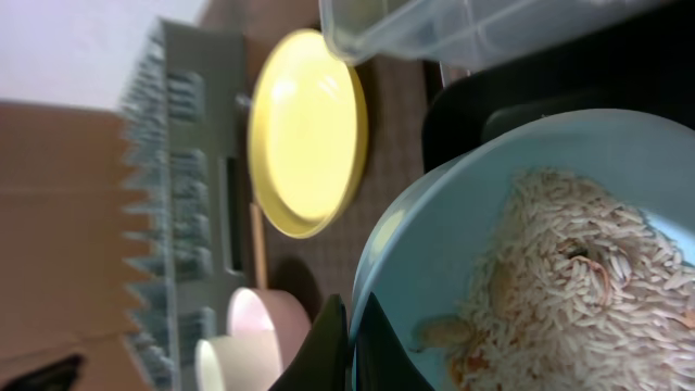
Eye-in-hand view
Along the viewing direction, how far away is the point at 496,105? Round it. Around 19 cm.
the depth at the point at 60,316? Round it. That's 83 cm.
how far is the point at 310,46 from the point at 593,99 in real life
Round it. It comes to 22 cm.
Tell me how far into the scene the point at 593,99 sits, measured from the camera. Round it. 16 cm from the camera.
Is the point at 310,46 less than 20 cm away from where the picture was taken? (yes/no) no
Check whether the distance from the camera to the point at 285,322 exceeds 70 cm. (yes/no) no
